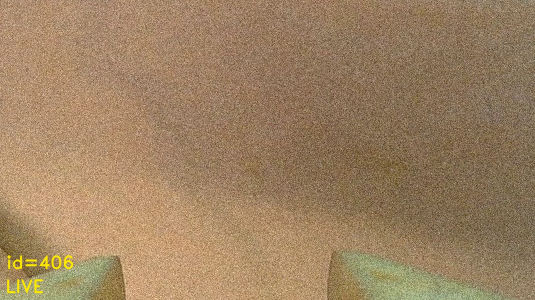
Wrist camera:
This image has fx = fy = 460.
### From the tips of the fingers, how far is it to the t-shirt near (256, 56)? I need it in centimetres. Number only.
11.6

